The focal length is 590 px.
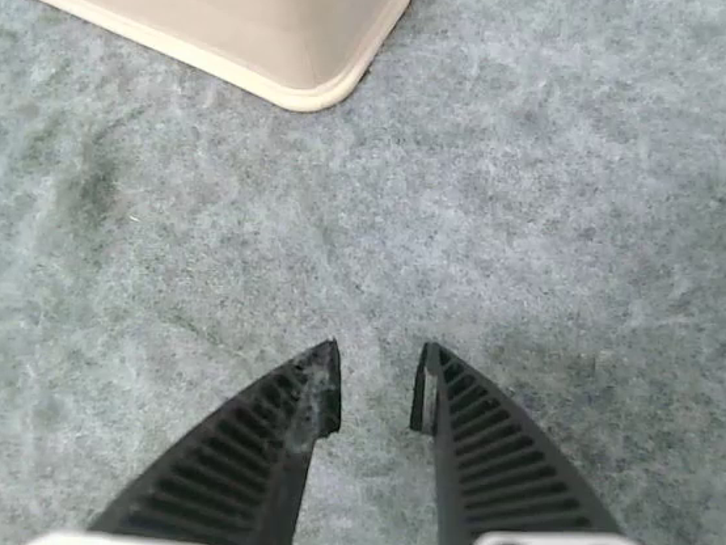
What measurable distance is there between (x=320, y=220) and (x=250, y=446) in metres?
0.096

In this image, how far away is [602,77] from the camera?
19.1cm

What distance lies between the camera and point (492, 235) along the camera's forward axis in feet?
0.578

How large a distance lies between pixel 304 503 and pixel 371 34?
145mm

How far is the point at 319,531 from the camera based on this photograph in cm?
15.1

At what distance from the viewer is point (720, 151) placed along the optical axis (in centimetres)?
17.9

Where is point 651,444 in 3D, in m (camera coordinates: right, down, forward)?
(0.075, 0.045, 0.151)

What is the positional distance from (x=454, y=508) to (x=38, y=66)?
0.673 ft

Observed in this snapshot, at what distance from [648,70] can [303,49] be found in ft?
0.369

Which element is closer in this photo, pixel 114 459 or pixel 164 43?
pixel 114 459

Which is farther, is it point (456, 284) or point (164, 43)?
point (164, 43)

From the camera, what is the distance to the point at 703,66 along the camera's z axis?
0.190 meters

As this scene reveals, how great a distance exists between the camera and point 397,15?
0.662 ft

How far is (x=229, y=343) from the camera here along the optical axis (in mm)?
170

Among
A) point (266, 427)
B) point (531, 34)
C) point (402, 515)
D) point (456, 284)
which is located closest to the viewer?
point (266, 427)

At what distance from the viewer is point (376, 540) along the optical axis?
5.86 inches

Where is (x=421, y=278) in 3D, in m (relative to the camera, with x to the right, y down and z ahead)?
(0.017, 0.002, 0.173)

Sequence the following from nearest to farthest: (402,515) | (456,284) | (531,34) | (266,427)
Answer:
(266,427)
(402,515)
(456,284)
(531,34)

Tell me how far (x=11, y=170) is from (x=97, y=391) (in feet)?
0.265

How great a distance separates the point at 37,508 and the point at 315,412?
9.8 centimetres

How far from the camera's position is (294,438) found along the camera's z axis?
0.327 ft

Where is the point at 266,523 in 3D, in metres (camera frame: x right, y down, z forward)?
(-0.014, 0.035, 0.085)

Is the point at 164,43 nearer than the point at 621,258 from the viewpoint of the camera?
No
